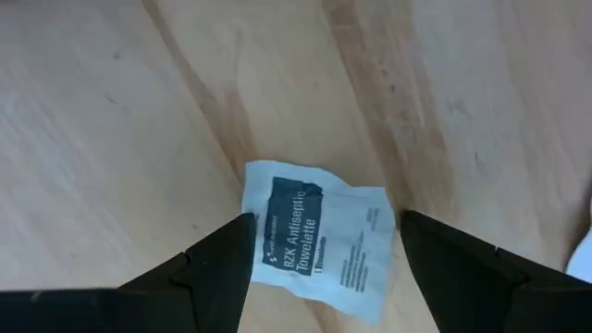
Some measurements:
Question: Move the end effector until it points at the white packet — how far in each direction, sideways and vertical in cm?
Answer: 0.1 left, then 0.3 up

